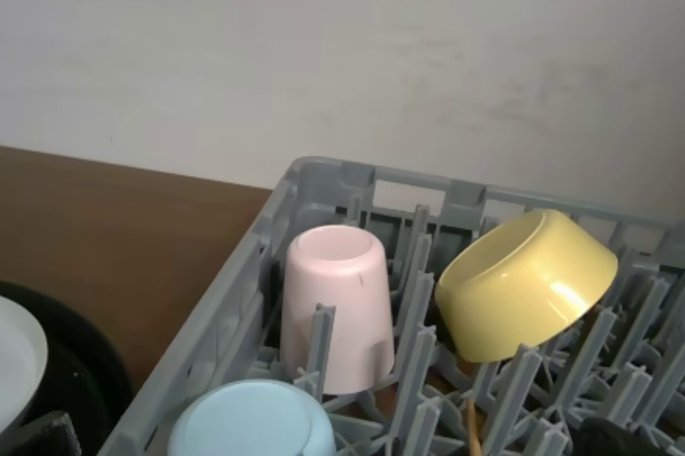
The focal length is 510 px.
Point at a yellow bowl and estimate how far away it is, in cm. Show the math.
Pixel: (529, 278)
Edges: (447, 321), (600, 244)
Size in the image = sqrt((600 - 447)^2 + (321 - 244)^2) = 171 px
Physical size ≈ 10.5 cm
Distance = focal length * physical size / size in the image = 510 * 10.5 / 171 = 31.3 cm
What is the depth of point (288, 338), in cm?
30.9
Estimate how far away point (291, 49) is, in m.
0.549
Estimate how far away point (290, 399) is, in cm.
18.6
